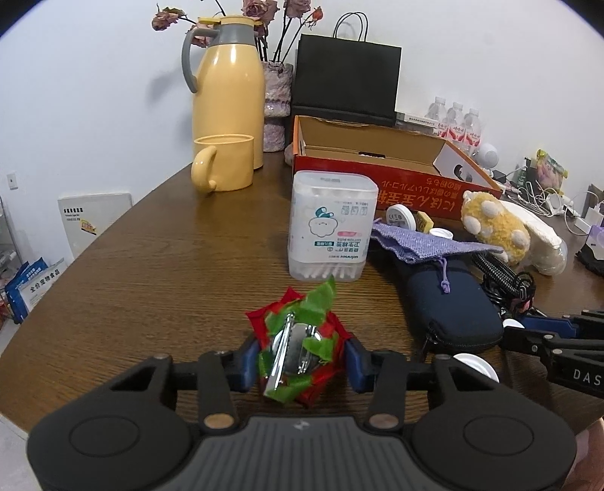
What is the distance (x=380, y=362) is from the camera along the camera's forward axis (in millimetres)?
103

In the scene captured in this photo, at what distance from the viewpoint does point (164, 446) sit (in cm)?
4.7

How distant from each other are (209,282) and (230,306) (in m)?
0.036

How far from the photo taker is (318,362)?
13.0 cm

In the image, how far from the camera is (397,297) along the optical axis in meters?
0.229

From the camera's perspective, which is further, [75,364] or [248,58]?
[248,58]

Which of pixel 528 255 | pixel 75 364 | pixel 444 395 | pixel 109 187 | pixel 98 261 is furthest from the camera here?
pixel 109 187

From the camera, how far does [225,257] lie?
0.847 feet

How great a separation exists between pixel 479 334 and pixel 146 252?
303 millimetres

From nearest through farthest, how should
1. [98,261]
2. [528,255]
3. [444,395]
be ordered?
[444,395], [98,261], [528,255]

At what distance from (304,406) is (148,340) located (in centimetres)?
11.4

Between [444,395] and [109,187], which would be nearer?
[444,395]

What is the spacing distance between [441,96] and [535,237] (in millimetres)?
628

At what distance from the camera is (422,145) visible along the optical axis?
1.706ft

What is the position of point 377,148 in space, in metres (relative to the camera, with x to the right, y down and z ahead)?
(0.157, -0.260, 0.534)

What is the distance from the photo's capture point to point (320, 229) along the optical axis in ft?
0.684

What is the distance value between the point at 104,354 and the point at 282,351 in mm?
130

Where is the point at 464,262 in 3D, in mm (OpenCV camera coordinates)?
(155, -10, 238)

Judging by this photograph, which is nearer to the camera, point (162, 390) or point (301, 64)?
point (162, 390)

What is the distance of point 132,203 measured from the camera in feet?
2.816

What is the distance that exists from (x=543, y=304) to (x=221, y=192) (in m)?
0.464

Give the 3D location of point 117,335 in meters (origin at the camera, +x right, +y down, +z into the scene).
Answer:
(-0.133, 0.045, 0.167)

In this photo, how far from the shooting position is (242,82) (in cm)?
39.9
